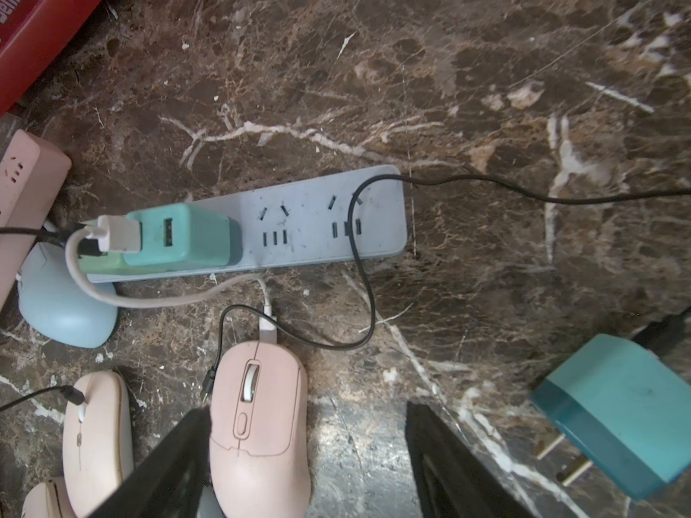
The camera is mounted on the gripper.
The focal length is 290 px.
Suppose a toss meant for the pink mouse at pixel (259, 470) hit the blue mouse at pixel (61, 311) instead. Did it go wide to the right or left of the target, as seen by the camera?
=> Left.
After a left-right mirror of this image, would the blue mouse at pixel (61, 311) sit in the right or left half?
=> Right.
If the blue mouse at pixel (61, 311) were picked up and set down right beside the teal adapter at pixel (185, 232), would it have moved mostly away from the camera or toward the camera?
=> Toward the camera.
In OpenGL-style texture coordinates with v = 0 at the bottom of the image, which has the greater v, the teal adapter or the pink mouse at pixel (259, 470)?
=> The teal adapter.
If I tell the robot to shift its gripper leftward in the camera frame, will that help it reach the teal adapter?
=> Yes.
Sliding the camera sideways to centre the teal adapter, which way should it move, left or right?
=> Left.
